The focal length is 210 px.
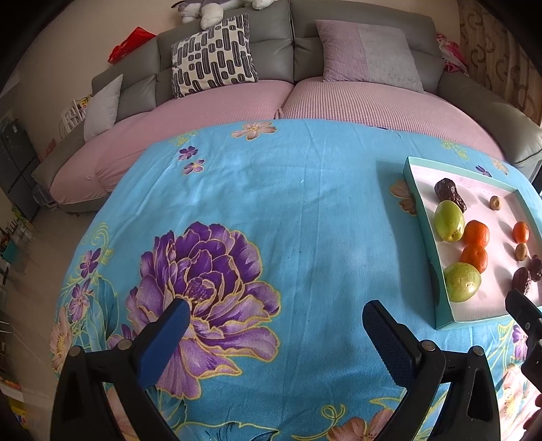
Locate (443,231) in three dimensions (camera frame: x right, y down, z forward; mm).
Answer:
(186, -8, 174)

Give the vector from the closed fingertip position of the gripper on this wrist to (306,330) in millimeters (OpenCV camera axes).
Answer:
(27, 42, 33)

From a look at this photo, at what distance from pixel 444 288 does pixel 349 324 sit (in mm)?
94

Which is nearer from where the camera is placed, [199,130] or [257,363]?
[257,363]

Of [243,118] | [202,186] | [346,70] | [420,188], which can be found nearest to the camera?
[420,188]

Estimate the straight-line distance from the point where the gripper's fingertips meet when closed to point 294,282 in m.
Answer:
0.062

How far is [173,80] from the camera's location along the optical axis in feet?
2.117

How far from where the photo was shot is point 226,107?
0.511 metres

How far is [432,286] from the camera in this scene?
0.159 m

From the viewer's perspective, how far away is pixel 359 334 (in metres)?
0.153

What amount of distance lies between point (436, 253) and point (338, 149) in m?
0.226

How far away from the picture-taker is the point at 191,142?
377 mm

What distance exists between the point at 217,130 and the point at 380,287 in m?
0.417

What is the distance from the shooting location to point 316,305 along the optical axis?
175 mm

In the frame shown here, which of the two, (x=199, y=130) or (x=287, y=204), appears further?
(x=199, y=130)

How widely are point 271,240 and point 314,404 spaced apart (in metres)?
0.163

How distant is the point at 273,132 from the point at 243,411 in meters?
0.413

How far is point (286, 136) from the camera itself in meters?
0.342

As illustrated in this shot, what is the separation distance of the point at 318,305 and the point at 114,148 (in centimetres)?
88.2

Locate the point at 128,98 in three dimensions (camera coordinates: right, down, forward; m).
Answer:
(-0.901, -0.869, 0.818)

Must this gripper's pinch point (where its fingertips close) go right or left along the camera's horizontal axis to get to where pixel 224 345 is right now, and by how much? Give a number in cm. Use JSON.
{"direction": "left", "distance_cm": 4.3}

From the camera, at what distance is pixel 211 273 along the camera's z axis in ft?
0.670

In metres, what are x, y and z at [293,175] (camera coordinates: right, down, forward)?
(0.027, -0.089, 0.280)

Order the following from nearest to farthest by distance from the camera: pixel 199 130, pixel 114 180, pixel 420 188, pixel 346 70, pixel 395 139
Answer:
pixel 420 188 → pixel 395 139 → pixel 199 130 → pixel 346 70 → pixel 114 180

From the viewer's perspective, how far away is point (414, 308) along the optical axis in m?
0.155

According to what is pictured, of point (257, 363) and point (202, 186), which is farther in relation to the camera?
point (202, 186)

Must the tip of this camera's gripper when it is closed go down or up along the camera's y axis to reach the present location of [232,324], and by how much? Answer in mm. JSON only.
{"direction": "down", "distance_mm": 41}
